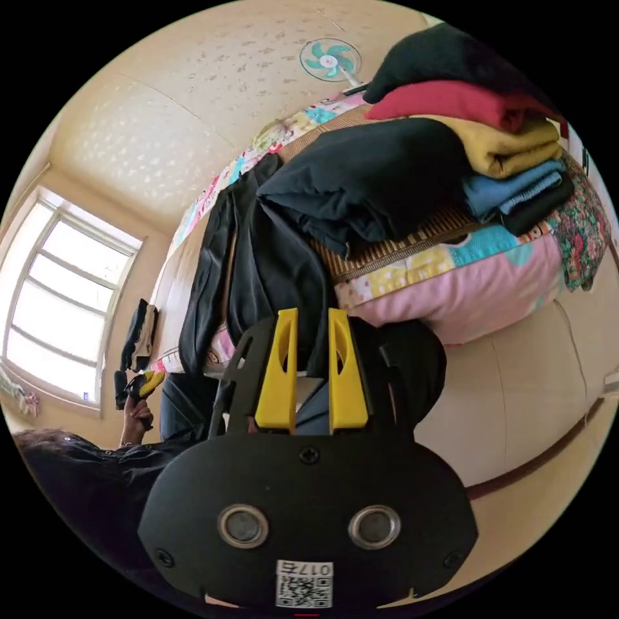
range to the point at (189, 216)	49.6 inches
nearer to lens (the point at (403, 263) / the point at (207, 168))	the point at (403, 263)
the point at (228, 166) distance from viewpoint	44.1 inches
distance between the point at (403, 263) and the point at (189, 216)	70.2 inches
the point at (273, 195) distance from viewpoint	12.6 inches
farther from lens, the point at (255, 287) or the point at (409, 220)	the point at (255, 287)
